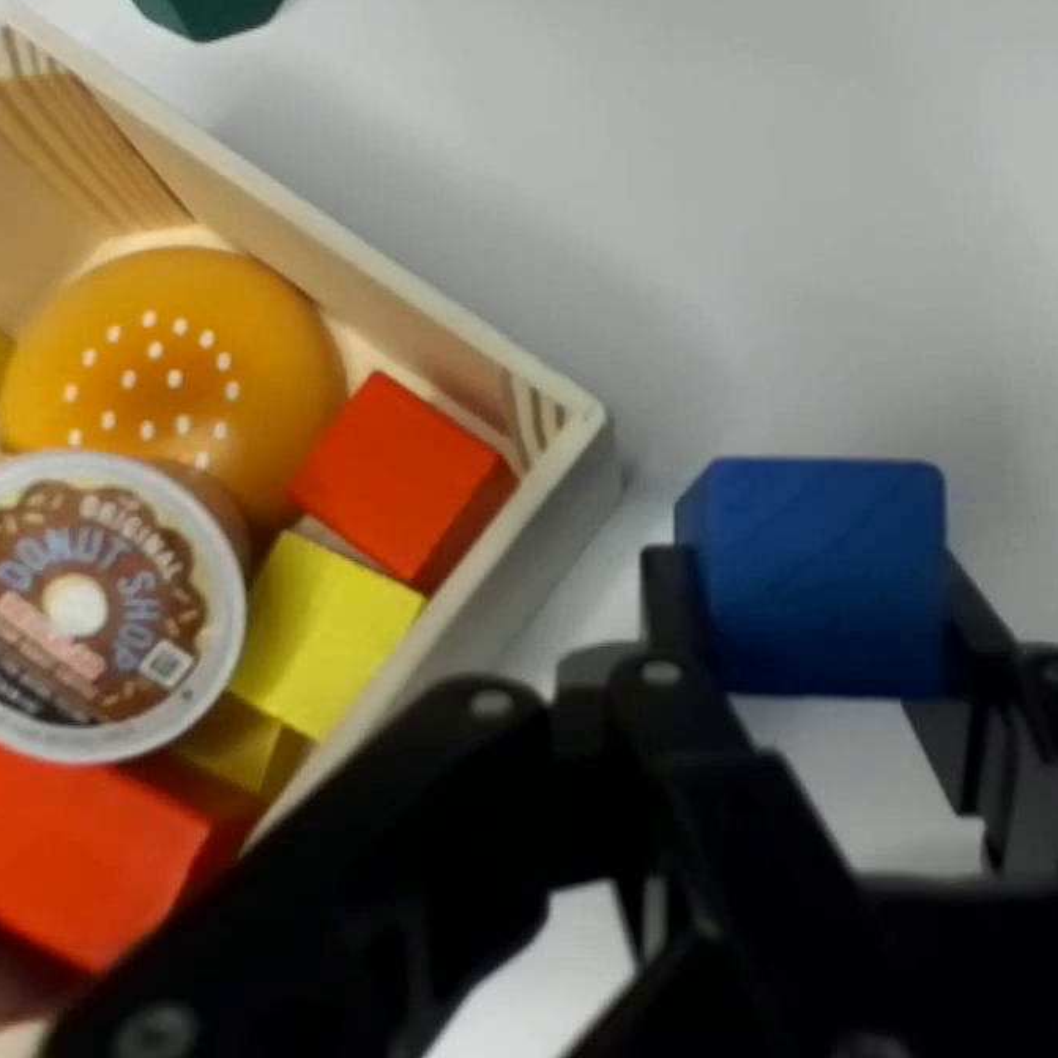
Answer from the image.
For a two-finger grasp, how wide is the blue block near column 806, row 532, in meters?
0.030
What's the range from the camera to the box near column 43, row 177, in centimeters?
22.5
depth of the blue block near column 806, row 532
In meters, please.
0.145
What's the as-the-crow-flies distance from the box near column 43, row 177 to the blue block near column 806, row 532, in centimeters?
16.9
